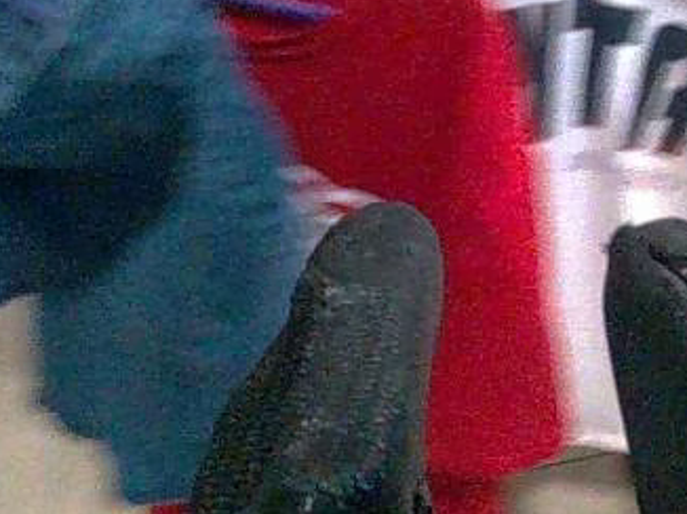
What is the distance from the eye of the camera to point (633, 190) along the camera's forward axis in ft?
2.07

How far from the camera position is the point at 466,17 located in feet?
1.25

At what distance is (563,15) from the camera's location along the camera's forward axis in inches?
22.73

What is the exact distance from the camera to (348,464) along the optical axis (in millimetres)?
62

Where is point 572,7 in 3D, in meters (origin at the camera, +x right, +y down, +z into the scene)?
(0.160, -0.174, 0.572)

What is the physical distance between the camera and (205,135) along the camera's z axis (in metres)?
0.38

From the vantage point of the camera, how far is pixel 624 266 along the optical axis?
92 millimetres

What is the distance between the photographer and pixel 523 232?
0.42 m

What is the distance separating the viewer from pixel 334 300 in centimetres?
7.5

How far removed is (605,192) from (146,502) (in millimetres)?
386

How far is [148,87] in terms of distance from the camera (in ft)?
1.20

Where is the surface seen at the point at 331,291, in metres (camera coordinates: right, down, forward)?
(-0.001, 0.003, 0.076)

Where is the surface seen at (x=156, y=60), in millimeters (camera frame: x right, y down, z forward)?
(-75, -80, 353)
